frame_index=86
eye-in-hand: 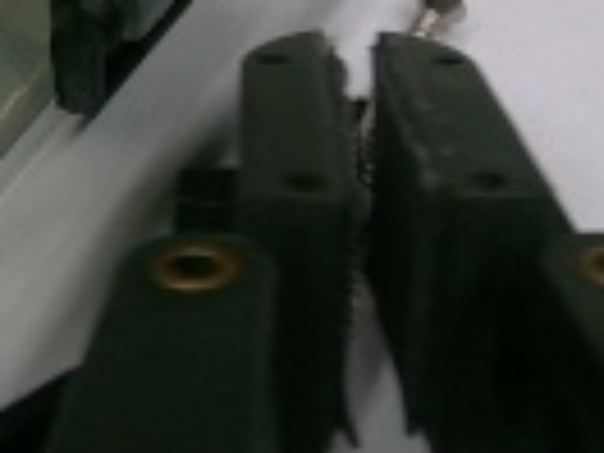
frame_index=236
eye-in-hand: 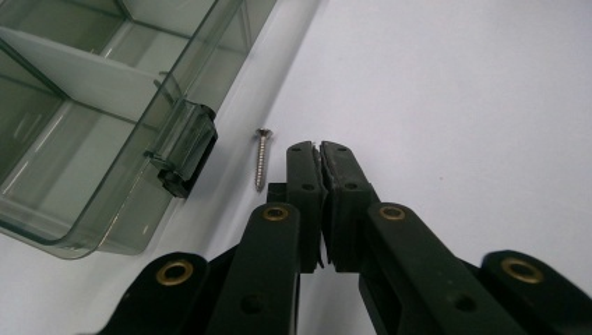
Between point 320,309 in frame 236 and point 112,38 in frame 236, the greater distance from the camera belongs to point 112,38 in frame 236.
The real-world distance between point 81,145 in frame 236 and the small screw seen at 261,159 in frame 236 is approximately 3 inches.
